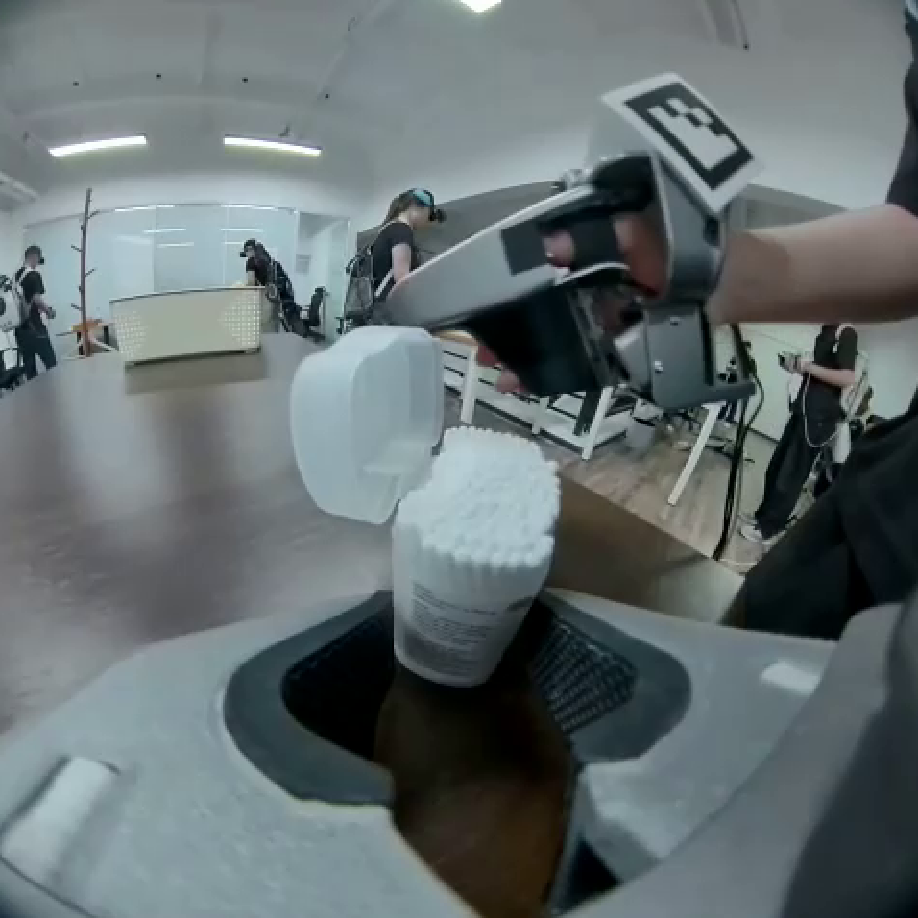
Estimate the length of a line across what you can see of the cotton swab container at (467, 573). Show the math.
Real span ≈ 4.4 cm
Opposite edges: (392, 540), (545, 576)
Apparent span = √((545 - 392)² + (576 - 540)²) = 157 px
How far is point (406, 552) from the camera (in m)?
0.08
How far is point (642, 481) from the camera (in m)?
2.09
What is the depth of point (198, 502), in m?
0.14
